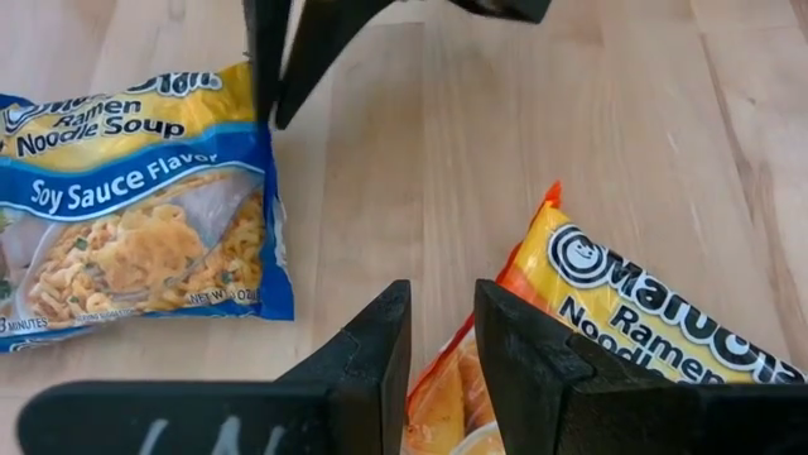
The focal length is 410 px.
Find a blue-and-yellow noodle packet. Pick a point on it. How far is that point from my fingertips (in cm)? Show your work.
Where the fingertips would meet: at (445, 303), depth: about 11.0 cm
Blue-and-yellow noodle packet: at (142, 207), depth: about 14.6 cm
Ahead = object depth - fingertip depth = 14.6 - 11.0 = 3.6 cm
Right of the fingertips: about -10.6 cm
Down from the fingertips: about -2.8 cm
Total distance = sqrt(ahead^2 + right^2 + down^2) = sqrt(3.6^2 + (-10.6)^2 + (-2.8)^2) = 11.5 cm
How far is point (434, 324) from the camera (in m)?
0.168
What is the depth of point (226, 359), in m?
0.171
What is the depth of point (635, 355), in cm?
12.9
